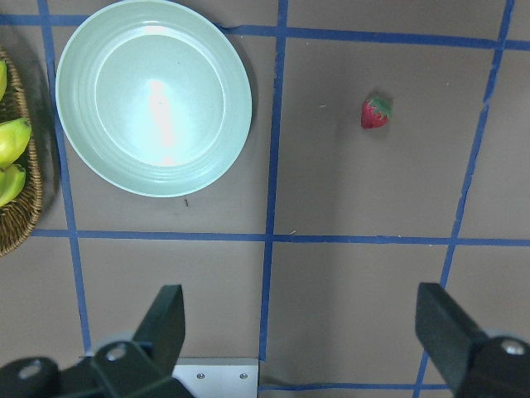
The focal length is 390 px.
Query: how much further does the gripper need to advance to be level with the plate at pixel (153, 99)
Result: around 27.2 cm
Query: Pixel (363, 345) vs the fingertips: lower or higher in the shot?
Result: lower
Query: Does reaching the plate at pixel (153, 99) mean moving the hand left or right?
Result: left
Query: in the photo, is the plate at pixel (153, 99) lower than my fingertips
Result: no
